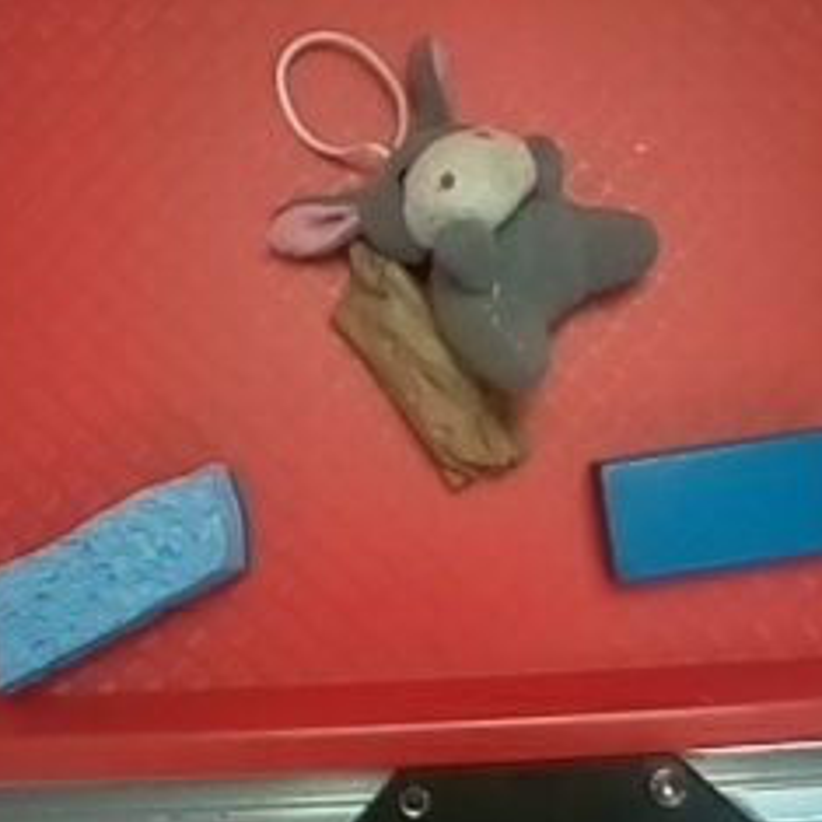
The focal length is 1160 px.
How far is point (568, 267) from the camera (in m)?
0.276
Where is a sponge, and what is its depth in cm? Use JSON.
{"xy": [110, 582], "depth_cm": 26.9}
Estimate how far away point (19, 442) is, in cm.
28.9
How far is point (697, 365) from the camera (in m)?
0.295
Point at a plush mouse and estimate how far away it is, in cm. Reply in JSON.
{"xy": [487, 232], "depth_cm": 26.4}
